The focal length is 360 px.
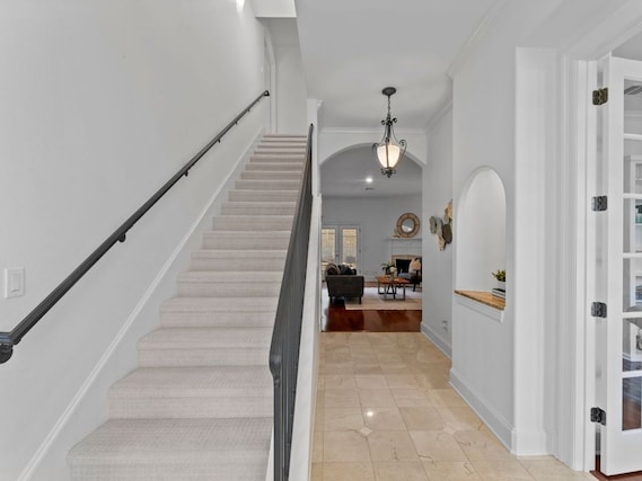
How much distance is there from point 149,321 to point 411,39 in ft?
9.75

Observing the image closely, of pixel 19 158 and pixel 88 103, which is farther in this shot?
pixel 88 103

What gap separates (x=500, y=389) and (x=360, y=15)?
2957mm

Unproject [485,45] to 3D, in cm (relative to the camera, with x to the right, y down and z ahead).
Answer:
(131, -155, 277)

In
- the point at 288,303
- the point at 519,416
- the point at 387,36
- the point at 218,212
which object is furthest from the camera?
the point at 218,212

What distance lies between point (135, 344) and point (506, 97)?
2945 millimetres

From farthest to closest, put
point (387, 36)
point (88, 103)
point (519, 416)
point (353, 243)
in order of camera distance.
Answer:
point (353, 243)
point (387, 36)
point (519, 416)
point (88, 103)

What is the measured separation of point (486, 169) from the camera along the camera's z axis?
288cm

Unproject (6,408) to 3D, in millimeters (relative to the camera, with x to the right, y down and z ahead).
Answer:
(-1168, 626, 1374)

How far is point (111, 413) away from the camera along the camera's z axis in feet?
6.26

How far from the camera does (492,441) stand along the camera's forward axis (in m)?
2.46

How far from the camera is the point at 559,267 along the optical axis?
221 cm

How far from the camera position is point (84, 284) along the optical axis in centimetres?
180

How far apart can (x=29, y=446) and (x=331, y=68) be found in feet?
11.5

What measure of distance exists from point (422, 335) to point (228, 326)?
3.71m

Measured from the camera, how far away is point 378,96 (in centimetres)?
413

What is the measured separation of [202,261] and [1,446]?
177cm

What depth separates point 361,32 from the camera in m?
2.89

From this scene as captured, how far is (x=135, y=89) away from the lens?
227 centimetres

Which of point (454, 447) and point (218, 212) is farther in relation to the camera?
point (218, 212)

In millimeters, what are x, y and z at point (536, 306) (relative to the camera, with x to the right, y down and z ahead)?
(1442, 445, 2319)

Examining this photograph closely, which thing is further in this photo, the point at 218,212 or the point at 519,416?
the point at 218,212

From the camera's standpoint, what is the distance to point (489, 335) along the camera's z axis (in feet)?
8.92
